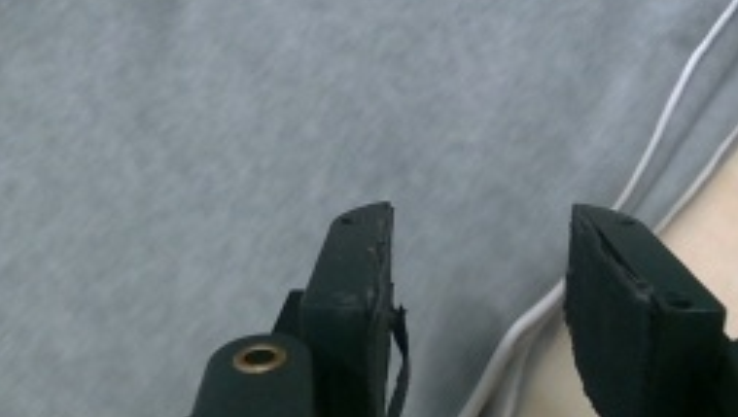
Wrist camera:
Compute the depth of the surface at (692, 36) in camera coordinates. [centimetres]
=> 17.9 centimetres.
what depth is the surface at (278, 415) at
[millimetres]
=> 60 millimetres.
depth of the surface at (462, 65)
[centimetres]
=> 16.6 centimetres.
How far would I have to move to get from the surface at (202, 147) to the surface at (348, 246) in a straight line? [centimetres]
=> 11.8 centimetres.
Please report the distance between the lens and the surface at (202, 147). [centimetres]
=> 18.9 centimetres.
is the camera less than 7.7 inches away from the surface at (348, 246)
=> Yes.
